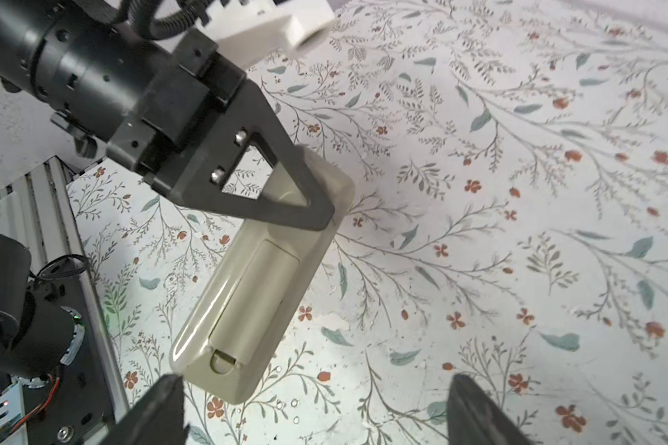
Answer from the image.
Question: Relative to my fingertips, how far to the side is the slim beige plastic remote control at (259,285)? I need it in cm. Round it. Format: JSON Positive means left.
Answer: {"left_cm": 3}

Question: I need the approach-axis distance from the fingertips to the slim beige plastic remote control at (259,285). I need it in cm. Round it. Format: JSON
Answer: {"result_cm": 9}

